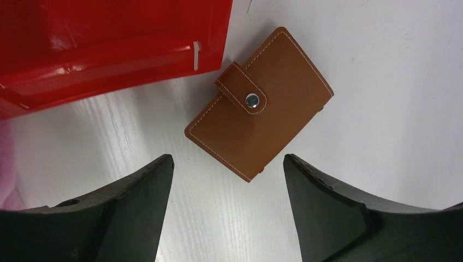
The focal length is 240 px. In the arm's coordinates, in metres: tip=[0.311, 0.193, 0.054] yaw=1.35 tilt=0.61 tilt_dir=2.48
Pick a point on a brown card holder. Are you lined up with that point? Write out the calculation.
Brown card holder: pixel (275, 90)
Spot straight below the gripper: (215, 139)
Gap right in the image ≈ 0.046 m
Gap up in the image ≈ 0.036 m
Image right, in the arm's axes = (cos(yaw), sin(yaw)) = (cos(1.35), sin(1.35)) = (0.219, 0.976)
Image up, in the arm's axes = (-sin(yaw), cos(yaw)) = (-0.976, 0.219)
Move = gap right × image right + gap up × image up = 0.046 × (0.219, 0.976) + 0.036 × (-0.976, 0.219) = (-0.025, 0.053) m
Goal = tip + move = (0.311, 0.193) + (-0.025, 0.053) = (0.286, 0.246) m
Length of the move = √((-0.025)² + 0.053²) = 0.059 m
Lined up (within 0.02 m)? 0.059 ≥ 0.02, so no
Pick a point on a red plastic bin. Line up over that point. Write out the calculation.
Red plastic bin: pixel (92, 65)
Spot straight below the gripper: (215, 139)
Gap right in the image ≈ -0.068 m
Gap up in the image ≈ 0.057 m
Image right, in the arm's axes = (cos(yaw), sin(yaw)) = (cos(1.35), sin(1.35)) = (0.219, 0.976)
Image up, in the arm's axes = (-sin(yaw), cos(yaw)) = (-0.976, 0.219)
Move = gap right × image right + gap up × image up = -0.068 × (0.219, 0.976) + 0.057 × (-0.976, 0.219) = (-0.071, -0.054) m
Goal = tip + move = (0.311, 0.193) + (-0.071, -0.054) = (0.240, 0.139) m
Length of the move = √((-0.071)² + (-0.054)²) = 0.089 m
Lined up already (within 0.02 m)? 0.089 ≥ 0.02, so no
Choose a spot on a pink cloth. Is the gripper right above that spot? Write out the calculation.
Pink cloth: pixel (12, 203)
Spot straight below the gripper: (215, 139)
Gap right in the image ≈ -0.137 m
Gap up in the image ≈ -0.031 m
Image right, in the arm's axes = (cos(yaw), sin(yaw)) = (cos(1.35), sin(1.35)) = (0.219, 0.976)
Image up, in the arm's axes = (-sin(yaw), cos(yaw)) = (-0.976, 0.219)
Move = gap right × image right + gap up × image up = -0.137 × (0.219, 0.976) + (-0.031) × (-0.976, 0.219) = (0.000, -0.141) m
Goal = tip + move = (0.311, 0.193) + (0.000, -0.141) = (0.311, 0.052) m
Length of the move = √(0.000² + (-0.141)²) = 0.141 m
Lined up (within 0.02 m)? 0.141 ≥ 0.02, so no
